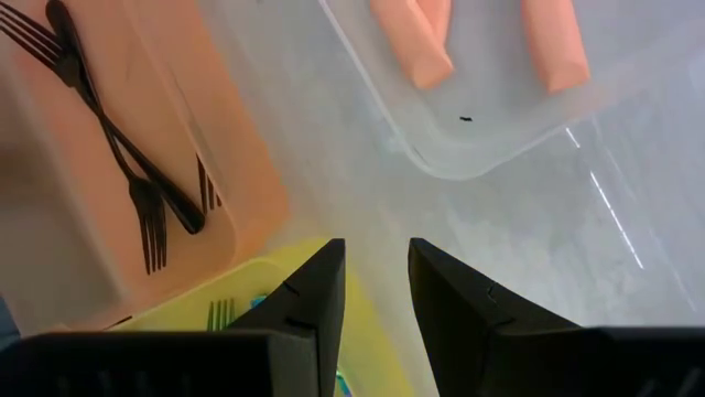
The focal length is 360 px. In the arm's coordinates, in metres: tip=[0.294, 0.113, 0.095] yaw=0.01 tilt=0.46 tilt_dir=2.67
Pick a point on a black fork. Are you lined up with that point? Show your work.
Black fork: pixel (28, 33)
Where the gripper would land: (441, 208)
Offset right in the picture ≈ -0.303 m
Offset up in the picture ≈ 0.114 m
Picture right, in the arm's axes = (cos(yaw), sin(yaw)) = (cos(0.01), sin(0.01)) = (1.000, 0.010)
Picture up, in the arm's axes = (-sin(yaw), cos(yaw)) = (-0.010, 1.000)
Move = offset right · picture right + offset up · picture up = -0.303 · (1.000, 0.010) + 0.114 · (-0.010, 1.000) = (-0.304, 0.111) m
Target = tip + move = (0.294, 0.113) + (-0.304, 0.111) = (-0.010, 0.224) m
Length of the move = √((-0.304)² + 0.111²) = 0.324 m
Lined up (within 0.02 m)? 0.324 ≥ 0.02, so no
